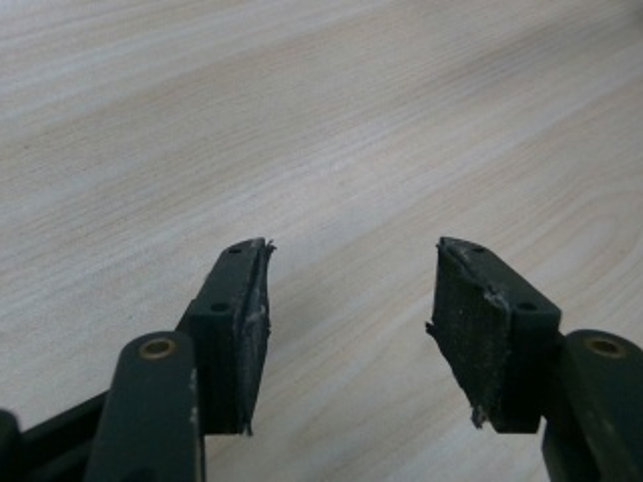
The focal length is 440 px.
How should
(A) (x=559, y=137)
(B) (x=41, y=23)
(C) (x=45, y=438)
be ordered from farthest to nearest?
1. (A) (x=559, y=137)
2. (B) (x=41, y=23)
3. (C) (x=45, y=438)

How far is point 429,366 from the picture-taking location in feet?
0.473

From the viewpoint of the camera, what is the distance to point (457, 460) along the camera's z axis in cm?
13.7

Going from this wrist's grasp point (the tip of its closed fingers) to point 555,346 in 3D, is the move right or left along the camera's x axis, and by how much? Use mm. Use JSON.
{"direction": "right", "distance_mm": 26}

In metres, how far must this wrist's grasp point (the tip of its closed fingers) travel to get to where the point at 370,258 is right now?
0.039

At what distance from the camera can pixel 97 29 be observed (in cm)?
15.3

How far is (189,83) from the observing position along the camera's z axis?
0.155 metres

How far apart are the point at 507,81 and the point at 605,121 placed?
5.2 cm

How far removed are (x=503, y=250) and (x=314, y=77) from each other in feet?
0.322

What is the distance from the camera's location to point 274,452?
0.409ft

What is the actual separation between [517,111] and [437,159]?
0.167 ft

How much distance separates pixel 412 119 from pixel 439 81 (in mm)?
25

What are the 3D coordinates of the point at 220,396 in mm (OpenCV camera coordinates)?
(-17, 27, 74)

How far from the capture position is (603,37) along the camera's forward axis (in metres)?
0.222

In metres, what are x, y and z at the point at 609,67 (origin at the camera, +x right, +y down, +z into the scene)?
(0.143, -0.086, 0.216)

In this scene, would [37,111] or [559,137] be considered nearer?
[37,111]

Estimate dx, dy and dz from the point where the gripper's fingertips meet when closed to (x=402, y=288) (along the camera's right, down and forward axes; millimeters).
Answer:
(19, 9, 37)

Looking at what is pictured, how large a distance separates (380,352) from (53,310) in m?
0.099

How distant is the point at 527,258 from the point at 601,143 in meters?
0.076

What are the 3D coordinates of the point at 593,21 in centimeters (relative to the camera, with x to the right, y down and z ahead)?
(14.1, -11.4, 22.5)

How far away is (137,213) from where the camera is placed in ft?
0.447

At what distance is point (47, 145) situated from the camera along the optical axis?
13.6 cm

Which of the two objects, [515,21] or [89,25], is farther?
[515,21]

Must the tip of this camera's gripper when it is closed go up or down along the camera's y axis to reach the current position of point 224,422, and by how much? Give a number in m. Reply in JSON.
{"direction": "down", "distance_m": 0.024}

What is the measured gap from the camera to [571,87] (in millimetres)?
204

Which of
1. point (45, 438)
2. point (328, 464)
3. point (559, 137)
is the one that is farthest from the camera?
point (559, 137)
